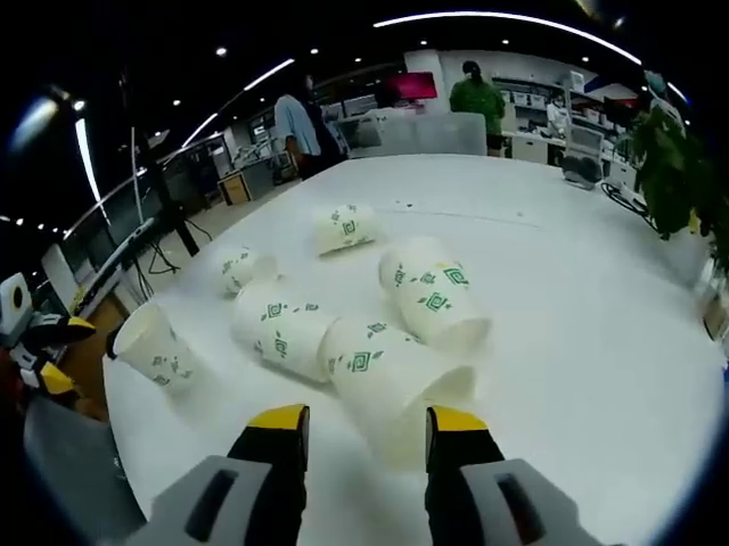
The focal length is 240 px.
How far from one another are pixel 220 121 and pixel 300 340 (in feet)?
21.66

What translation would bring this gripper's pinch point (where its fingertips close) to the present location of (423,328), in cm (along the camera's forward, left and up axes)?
(2.3, -2.6, 3.2)

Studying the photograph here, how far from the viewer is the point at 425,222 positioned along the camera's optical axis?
36.1 cm

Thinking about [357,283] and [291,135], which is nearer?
[357,283]

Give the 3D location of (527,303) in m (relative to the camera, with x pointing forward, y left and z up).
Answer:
(0.197, -0.161, -0.012)

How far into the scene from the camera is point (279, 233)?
1.485 ft

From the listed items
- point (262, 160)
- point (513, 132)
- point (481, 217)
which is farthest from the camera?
point (262, 160)

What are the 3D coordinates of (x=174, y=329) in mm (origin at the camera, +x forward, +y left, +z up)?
(285, 298, -59)

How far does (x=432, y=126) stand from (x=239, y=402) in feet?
3.40

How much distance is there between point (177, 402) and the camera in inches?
7.14

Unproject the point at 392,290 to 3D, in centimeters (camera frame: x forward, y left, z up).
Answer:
(18.8, -2.2, 0.1)

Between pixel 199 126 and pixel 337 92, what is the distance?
3277mm

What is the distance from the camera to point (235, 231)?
0.56 metres

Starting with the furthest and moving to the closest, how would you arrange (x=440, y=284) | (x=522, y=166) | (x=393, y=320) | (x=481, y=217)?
(x=522, y=166), (x=481, y=217), (x=393, y=320), (x=440, y=284)

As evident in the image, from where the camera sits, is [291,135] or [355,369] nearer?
[355,369]

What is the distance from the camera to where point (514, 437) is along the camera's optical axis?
0.375ft

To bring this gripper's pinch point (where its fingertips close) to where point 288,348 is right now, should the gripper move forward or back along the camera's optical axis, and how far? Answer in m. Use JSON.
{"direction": "forward", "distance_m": 0.033}

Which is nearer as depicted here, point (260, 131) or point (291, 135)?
point (291, 135)

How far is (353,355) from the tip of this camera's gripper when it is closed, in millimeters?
26

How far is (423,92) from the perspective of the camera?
6.142 feet

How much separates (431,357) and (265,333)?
12.2 centimetres

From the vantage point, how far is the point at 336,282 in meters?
0.28

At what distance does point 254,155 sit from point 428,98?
149.02 inches

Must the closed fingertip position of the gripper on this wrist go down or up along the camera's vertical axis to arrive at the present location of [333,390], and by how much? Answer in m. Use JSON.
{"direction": "down", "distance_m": 0.023}

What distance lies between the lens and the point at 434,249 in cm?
18.3

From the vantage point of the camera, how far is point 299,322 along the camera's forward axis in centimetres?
16.2

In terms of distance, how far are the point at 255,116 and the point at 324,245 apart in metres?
6.17
